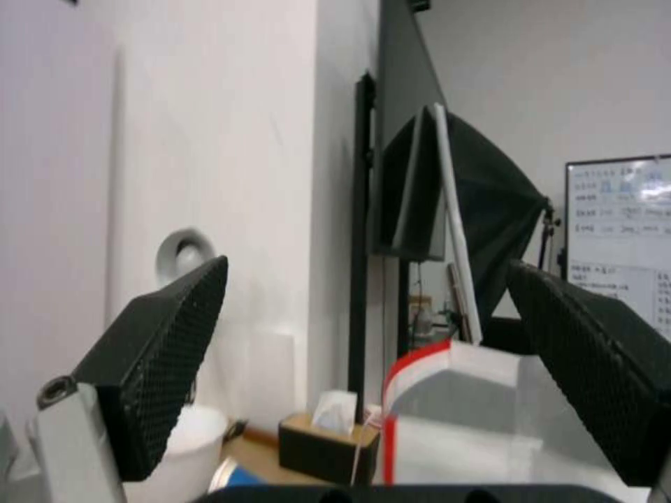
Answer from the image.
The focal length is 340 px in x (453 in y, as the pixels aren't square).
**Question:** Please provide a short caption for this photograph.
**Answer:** A robotic gripper with two black fingers is held open in a white-walled workspace.

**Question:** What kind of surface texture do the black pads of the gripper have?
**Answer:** A fine textured grid

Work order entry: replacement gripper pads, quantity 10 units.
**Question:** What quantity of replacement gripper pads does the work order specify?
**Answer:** The work order specifies 10 units.

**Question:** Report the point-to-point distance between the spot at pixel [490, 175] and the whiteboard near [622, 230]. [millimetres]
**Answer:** The estimated distance from the whiteboard near [622, 230] to the spot at pixel [490, 175] is 1422 mm.

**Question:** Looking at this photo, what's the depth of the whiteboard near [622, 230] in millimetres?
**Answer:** The distance between the lens and the whiteboard near [622, 230] is 2041 mm.

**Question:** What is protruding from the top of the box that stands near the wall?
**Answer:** A white tissue

